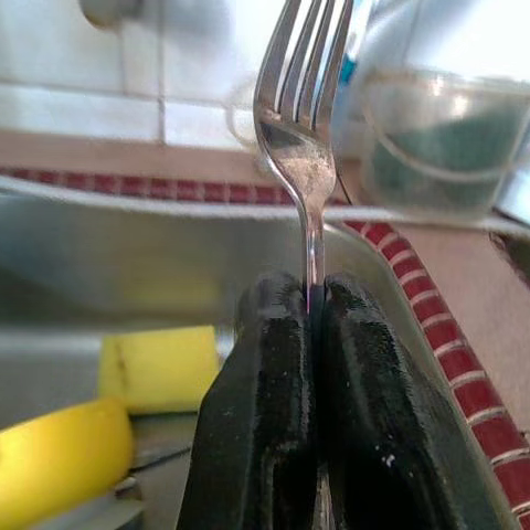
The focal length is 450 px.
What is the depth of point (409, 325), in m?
0.258
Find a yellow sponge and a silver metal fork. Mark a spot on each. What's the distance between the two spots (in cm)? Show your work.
Yellow sponge: at (162, 370), depth ≈ 34.5 cm
Silver metal fork: at (292, 109), depth ≈ 11.5 cm
Difference in the image plane ≈ 15.3 cm
Depth difference = 34.5 − 11.5 = 23.0 cm
Distance = √(difference in the image plane² + depth difference²) = √(15.3² + 23.0²) = 27.6 cm
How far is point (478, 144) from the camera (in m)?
0.281
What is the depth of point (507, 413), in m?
0.198
